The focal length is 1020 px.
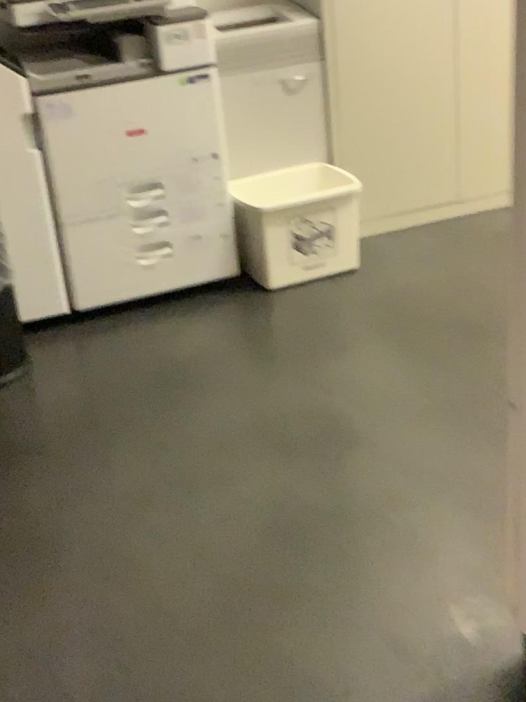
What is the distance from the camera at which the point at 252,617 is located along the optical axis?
2.06 m

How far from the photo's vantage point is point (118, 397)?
2.93 metres

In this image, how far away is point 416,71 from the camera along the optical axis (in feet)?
11.7

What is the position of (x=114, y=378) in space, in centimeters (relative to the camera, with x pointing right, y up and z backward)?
(-44, -8, -304)

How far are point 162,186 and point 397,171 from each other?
939mm

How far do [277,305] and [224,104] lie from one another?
68 centimetres

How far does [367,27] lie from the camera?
344cm

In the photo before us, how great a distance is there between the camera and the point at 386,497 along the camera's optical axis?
2.37 meters

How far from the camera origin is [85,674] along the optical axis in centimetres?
196

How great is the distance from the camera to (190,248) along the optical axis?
3385mm

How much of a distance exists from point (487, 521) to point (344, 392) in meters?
0.68

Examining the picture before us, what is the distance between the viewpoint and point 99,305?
3355 mm

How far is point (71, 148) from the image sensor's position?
10.2 feet

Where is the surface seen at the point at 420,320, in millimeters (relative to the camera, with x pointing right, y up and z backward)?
(486, 95, -3156)

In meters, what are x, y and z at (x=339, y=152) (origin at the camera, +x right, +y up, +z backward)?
(0.27, 0.71, -3.61)
